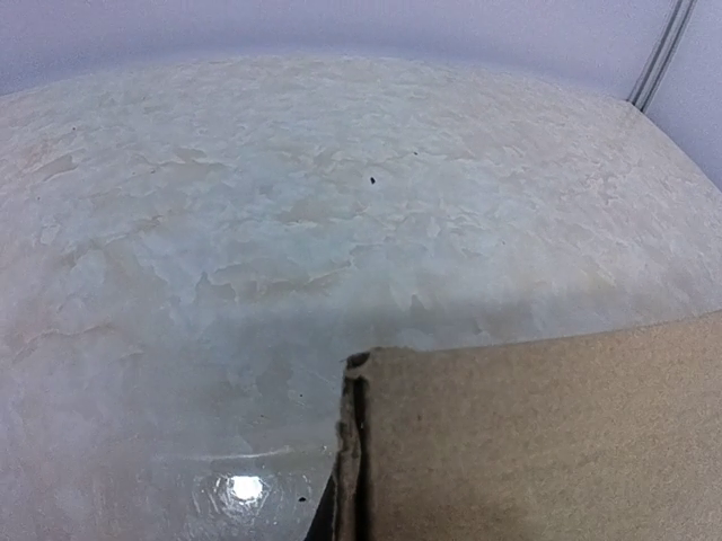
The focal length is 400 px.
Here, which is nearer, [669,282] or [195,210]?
[195,210]

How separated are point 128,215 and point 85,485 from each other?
0.16 m

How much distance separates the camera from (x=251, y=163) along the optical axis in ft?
0.85

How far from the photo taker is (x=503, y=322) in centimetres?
20.4

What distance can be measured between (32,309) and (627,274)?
0.38 meters

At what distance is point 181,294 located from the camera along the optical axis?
0.611 feet

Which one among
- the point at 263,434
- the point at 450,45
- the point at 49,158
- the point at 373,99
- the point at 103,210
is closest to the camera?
the point at 263,434

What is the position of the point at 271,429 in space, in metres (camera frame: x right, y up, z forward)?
(-0.037, -0.065, 0.152)

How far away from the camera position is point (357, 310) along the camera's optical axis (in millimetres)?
196

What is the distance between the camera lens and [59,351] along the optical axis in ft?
0.50

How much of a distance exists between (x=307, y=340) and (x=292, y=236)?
2.64 inches

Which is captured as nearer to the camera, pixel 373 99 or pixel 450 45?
pixel 373 99

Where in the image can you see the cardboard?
[542,440]

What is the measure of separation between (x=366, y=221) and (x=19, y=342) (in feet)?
0.69

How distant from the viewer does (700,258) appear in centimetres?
28.0

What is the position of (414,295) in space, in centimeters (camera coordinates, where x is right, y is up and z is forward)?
(2.7, -1.3, 20.7)

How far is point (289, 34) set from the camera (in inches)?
16.38

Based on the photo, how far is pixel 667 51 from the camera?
481mm
